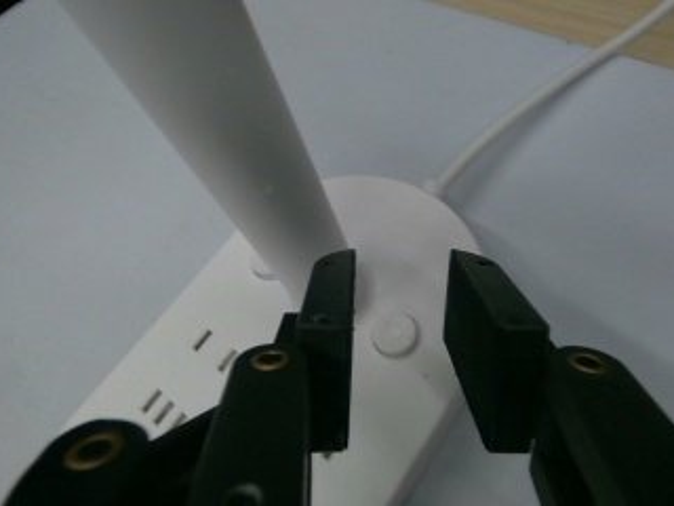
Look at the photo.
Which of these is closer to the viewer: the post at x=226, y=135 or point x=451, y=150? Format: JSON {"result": "post at x=226, y=135"}
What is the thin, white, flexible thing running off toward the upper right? It is a cable.
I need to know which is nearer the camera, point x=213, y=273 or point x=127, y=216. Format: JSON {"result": "point x=213, y=273"}
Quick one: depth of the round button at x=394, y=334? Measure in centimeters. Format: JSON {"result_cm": 13.7}
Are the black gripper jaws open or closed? The black gripper jaws are open, with a gap between them.
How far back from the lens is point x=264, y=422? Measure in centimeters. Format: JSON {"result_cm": 5.6}
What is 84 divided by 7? 12
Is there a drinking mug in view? No, there isn't.
